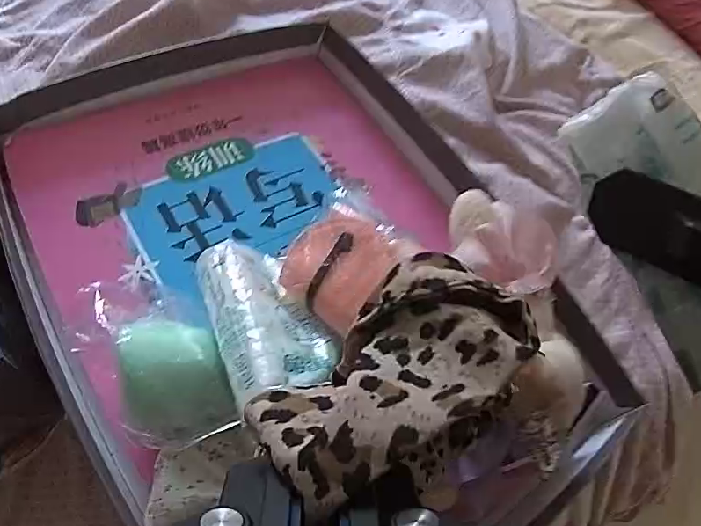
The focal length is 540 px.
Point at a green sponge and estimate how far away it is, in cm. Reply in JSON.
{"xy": [170, 375], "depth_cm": 18.3}
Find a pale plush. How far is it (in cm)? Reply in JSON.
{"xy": [491, 224], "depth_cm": 21.2}
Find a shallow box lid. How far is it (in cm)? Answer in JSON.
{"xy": [170, 74], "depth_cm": 29.5}
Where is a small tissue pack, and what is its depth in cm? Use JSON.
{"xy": [253, 322], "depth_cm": 18.6}
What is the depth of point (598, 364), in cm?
25.1
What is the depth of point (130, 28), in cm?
30.6
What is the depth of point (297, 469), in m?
0.08
